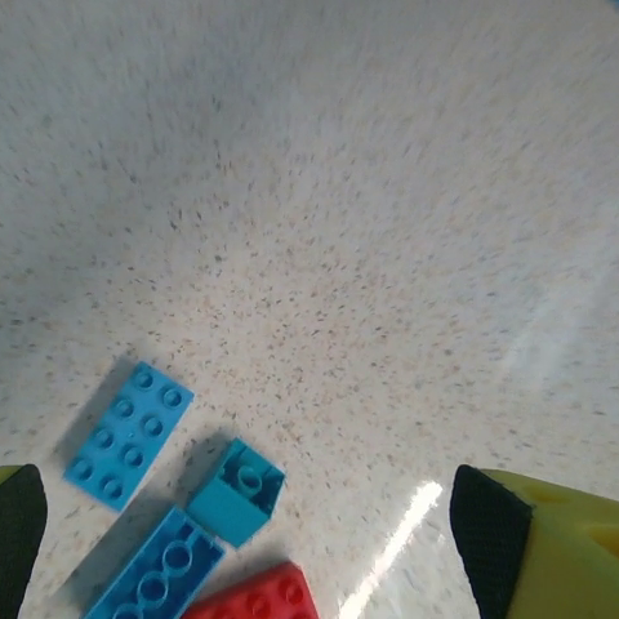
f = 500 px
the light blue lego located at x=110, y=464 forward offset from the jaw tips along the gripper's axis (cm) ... 10.2
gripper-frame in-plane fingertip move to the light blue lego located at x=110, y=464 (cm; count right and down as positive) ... -6.3, 9.4
